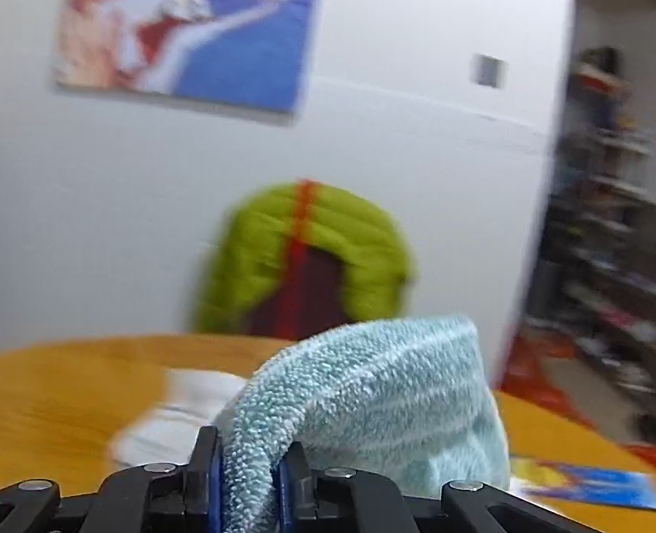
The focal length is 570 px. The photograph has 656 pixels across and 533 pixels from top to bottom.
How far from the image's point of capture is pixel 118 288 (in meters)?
1.61

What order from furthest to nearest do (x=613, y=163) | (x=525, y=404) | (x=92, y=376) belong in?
(x=613, y=163) > (x=525, y=404) > (x=92, y=376)

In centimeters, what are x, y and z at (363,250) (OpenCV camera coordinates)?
(9.2, -4.3, 151.2)

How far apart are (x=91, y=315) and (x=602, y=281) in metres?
2.97

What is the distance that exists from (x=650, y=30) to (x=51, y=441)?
155.12 inches

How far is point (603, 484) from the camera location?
560 mm

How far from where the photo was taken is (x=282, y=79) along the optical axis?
155.4cm

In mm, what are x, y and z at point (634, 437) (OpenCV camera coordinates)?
(1505, 780, 2425)

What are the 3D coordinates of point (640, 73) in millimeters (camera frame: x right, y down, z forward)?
(2061, -1286, 3235)

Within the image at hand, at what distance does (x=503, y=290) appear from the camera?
1.84 meters

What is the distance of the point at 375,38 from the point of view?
158.0cm

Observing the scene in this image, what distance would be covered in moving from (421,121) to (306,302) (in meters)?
0.64

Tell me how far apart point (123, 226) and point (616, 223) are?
2.96 metres

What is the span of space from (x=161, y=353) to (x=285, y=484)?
2.083 feet

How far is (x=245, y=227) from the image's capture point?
58.10 inches

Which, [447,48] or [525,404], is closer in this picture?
[525,404]

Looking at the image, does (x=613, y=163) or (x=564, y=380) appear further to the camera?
(x=613, y=163)

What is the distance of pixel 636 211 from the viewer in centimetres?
317.2

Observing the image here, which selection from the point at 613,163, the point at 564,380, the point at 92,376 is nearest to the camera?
the point at 92,376

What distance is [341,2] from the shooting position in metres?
1.53

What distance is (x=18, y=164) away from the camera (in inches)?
57.70

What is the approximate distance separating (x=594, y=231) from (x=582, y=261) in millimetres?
220

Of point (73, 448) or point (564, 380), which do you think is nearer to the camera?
point (73, 448)
